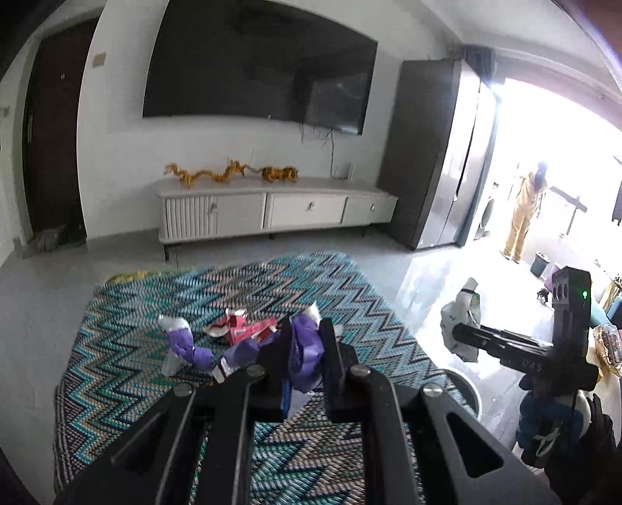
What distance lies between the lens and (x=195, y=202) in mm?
1151

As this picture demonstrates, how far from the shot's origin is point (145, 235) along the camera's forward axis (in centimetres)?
134.4

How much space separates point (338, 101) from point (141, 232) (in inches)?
65.05

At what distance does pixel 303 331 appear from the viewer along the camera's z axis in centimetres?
11.0

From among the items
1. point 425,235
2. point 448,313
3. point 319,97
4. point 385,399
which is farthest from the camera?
point 425,235

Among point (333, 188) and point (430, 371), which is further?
point (333, 188)

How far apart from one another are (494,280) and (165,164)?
2.80 m

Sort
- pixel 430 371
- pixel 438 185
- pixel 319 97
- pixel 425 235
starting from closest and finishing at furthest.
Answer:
pixel 430 371
pixel 319 97
pixel 438 185
pixel 425 235

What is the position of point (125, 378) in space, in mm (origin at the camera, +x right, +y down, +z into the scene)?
(-248, 159, 225)

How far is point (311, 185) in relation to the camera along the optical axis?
1.53 metres

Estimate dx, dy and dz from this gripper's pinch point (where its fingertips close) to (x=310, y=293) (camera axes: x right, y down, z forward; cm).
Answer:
(0.5, 2.8, 32.7)

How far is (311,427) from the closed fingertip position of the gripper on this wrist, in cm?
19.6

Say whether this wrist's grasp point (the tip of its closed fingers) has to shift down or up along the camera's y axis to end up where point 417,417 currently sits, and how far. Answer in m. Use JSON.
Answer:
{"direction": "down", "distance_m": 0.017}

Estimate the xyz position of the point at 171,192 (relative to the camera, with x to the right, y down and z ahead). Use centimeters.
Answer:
(-71.8, -36.3, 107.4)

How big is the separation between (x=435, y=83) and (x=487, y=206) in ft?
5.91

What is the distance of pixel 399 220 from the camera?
6.417ft

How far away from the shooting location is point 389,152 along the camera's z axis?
1924 mm

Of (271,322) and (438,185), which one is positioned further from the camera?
(438,185)

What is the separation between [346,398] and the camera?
69mm

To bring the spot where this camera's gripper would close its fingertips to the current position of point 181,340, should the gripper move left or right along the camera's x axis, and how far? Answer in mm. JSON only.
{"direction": "left", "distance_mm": 157}

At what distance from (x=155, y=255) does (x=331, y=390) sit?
1.45m

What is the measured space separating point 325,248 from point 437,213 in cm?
102.2

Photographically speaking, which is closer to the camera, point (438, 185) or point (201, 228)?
point (201, 228)

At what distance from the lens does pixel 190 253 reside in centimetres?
129.1

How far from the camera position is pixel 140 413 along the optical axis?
19.5cm

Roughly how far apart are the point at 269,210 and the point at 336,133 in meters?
0.84

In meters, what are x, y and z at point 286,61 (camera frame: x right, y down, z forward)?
(-0.135, -1.258, 1.116)
